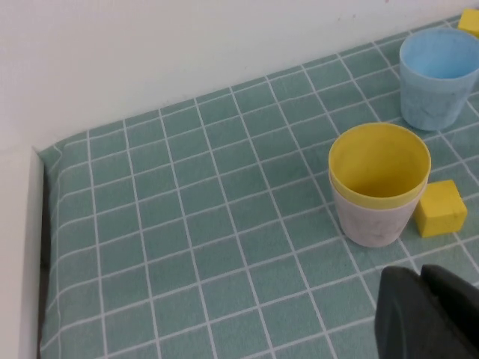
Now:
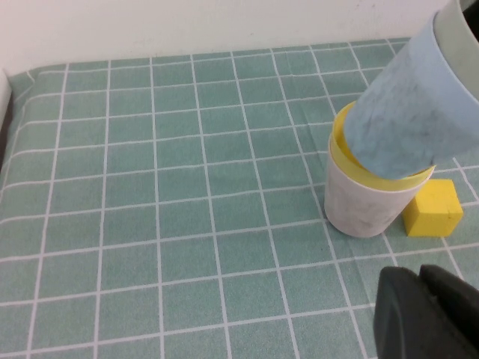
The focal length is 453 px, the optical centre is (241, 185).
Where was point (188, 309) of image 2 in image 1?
[236, 341]
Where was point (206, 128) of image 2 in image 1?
[221, 167]
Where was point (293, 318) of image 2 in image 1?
[330, 334]
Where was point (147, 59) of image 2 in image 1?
[156, 111]
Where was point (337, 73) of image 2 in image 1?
[331, 88]
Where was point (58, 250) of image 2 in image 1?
[116, 307]
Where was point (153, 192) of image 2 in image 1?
[185, 239]
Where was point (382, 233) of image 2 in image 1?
[398, 239]
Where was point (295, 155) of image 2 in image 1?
[306, 178]
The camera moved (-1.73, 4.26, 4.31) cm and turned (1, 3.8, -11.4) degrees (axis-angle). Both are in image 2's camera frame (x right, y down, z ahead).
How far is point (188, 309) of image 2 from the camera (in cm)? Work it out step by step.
Match in image 1: (236, 341)
Lens distortion: small
With the camera's turn undone = (236, 341) rotated by (-1, -3.8, 11.4) degrees = (174, 344)
Disparity in y = 344 - 309 = 35 px
Pixels from centre = 344 - 185 = 159 px
Depth = (focal length × move down - pixels from centre × move ahead) / disparity = (453 × 4.26 - 159 × 4.31) / 35 = (1929.78 - 685.29) / 35 = 1244.49 / 35 = 35.6 cm
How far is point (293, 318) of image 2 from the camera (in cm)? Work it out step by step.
Match in image 1: (330, 334)
Lens distortion: small
With the camera's turn undone = (330, 334) rotated by (-1, -3.8, 11.4) degrees = (268, 353)
Disparity in y = 353 - 318 = 35 px
Pixels from centre = 353 - 185 = 168 px
Depth = (focal length × move down - pixels from centre × move ahead) / disparity = (453 × 4.26 - 168 × 4.31) / 35 = (1929.78 - 724.08) / 35 = 1205.7 / 35 = 34.4 cm
